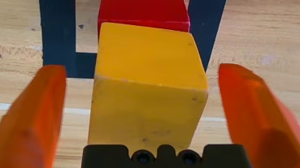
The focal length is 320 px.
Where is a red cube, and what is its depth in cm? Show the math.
Pixel: (142, 8)
Edge pixels: (99, 8), (185, 7)
Size in pixels = sqrt((185 - 99)^2 + (8 - 7)^2) = 86 px
True size: about 4.0 cm
Depth = focal length * true size / size in pixels = 320 * 4.0 / 86 = 14.9 cm
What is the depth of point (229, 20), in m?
0.179
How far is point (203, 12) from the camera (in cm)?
17.7
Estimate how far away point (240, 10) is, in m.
0.176
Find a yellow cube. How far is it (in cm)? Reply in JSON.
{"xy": [149, 80], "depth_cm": 10.9}
